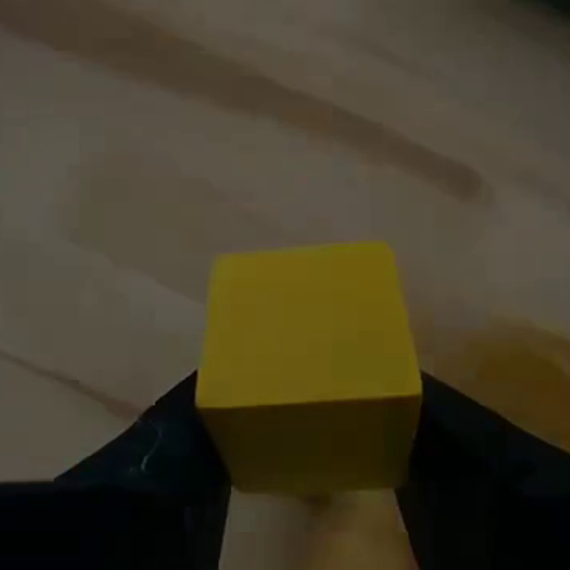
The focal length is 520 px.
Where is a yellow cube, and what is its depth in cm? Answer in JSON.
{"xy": [307, 380], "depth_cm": 7.3}
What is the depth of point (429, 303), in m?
0.20
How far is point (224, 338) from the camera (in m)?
0.08
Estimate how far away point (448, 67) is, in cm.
20.9
